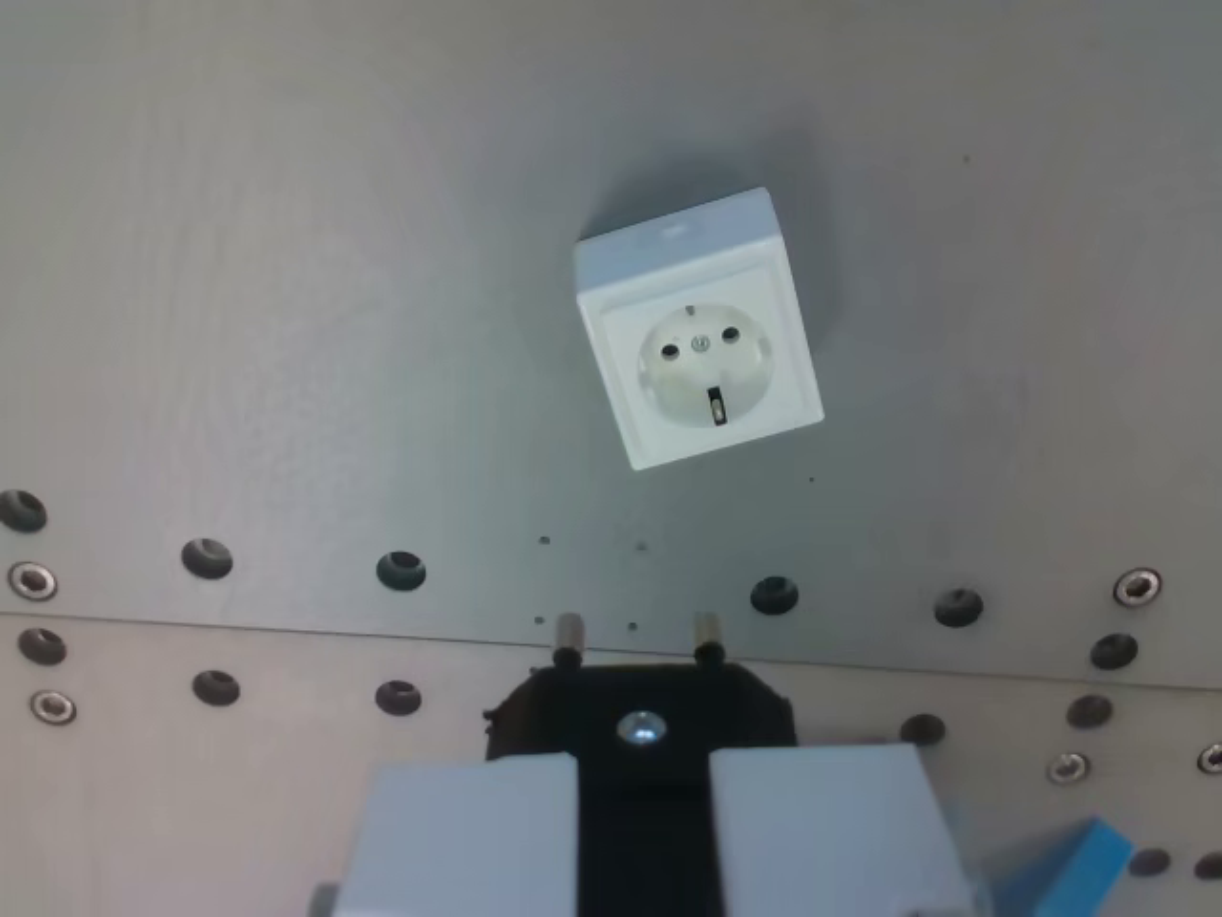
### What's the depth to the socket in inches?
13 inches.

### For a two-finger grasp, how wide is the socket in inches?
2 inches.

